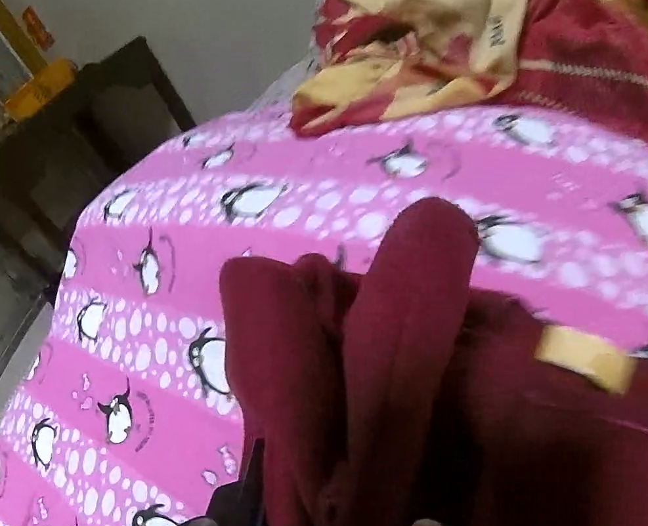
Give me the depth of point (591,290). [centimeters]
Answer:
19.0
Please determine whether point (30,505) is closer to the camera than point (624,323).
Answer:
No.
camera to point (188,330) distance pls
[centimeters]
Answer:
30.4
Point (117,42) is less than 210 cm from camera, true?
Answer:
Yes.
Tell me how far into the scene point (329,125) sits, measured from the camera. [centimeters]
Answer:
38.4
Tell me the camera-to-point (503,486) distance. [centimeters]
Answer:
12.4
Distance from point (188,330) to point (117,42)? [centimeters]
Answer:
178.2
